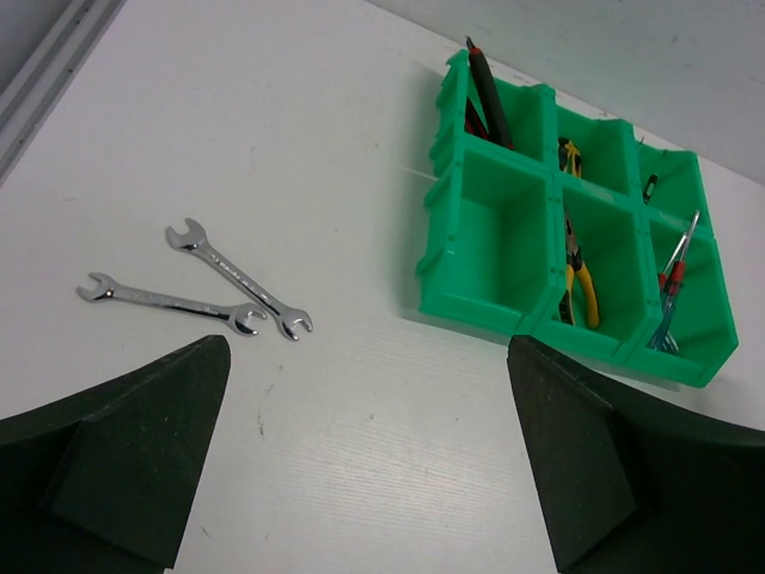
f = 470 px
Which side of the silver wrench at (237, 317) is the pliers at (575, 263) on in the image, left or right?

Right

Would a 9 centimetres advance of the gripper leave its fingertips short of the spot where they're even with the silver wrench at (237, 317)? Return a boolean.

True

